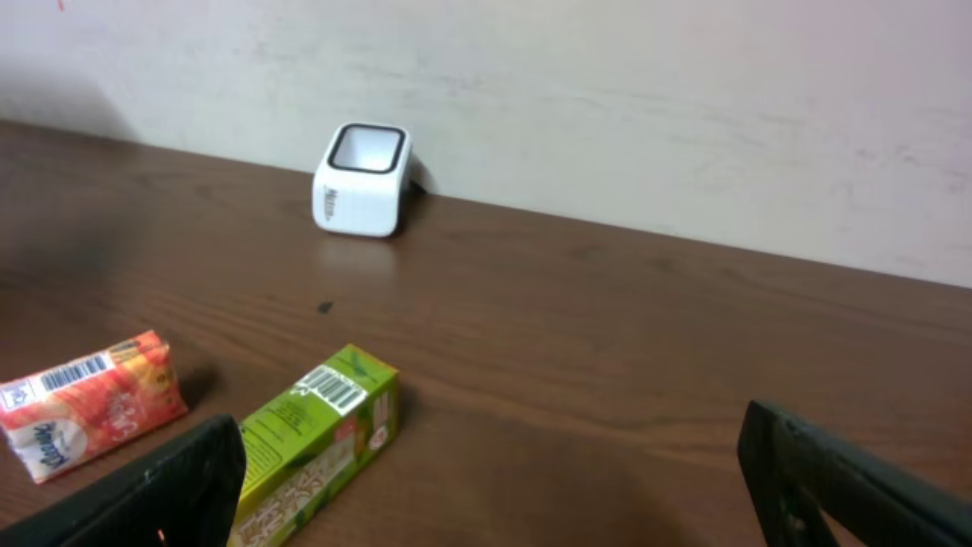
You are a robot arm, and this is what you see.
The white scanner is roughly 0.090 m across.
